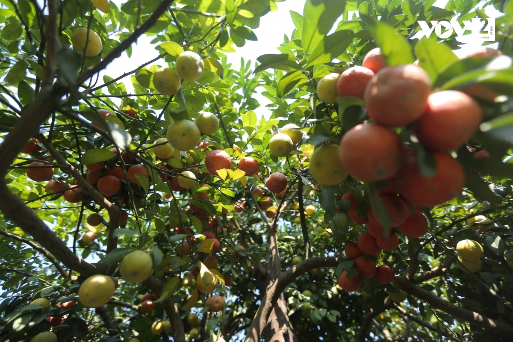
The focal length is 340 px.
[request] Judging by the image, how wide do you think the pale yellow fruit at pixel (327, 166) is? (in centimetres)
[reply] about 3.8 cm
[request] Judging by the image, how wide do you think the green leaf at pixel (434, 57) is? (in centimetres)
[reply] about 2.8 cm
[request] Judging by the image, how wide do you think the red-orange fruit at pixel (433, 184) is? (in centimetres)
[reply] about 4.8 cm
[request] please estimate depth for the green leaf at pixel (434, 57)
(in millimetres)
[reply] about 257 mm
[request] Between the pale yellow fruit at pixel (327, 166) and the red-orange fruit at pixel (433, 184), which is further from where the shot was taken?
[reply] the pale yellow fruit
